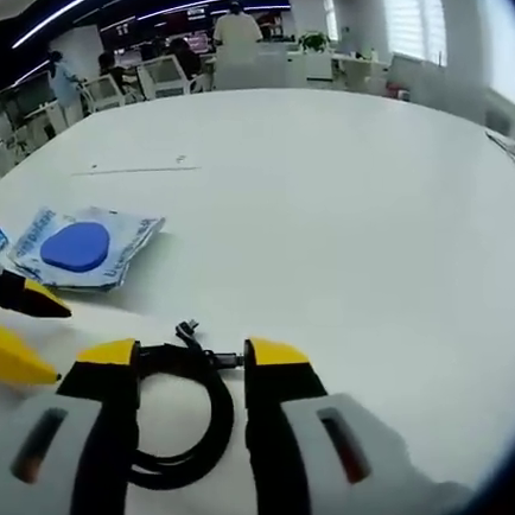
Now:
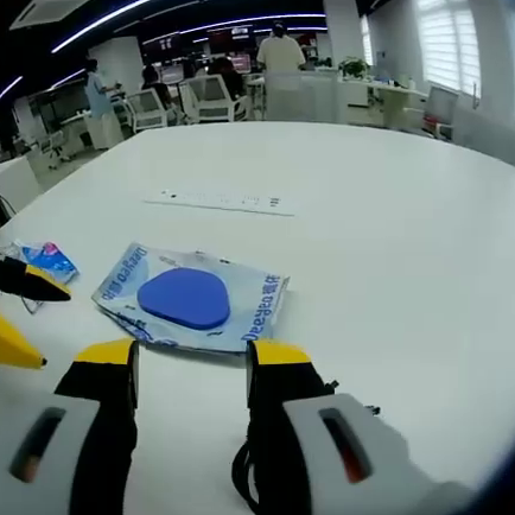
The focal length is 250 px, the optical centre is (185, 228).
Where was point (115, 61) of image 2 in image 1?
[77, 50]
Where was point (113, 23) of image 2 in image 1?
[72, 13]
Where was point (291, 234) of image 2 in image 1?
[189, 184]
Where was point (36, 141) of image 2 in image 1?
[2, 139]
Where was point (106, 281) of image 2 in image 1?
[19, 241]
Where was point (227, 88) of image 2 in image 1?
[182, 68]
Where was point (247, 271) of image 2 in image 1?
[129, 217]
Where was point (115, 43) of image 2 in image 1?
[76, 33]
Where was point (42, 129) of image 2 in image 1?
[7, 126]
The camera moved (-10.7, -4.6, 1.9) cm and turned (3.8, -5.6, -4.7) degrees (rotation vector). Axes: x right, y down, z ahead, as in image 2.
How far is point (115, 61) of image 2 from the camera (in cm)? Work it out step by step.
Same point in image 1: (77, 50)
Lens distortion: too large to triangulate
Estimated depth ≈ 463.3 cm
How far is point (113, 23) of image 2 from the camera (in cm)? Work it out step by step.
Same point in image 1: (72, 13)
Lens distortion: too large to triangulate
Estimated depth ≈ 378.7 cm
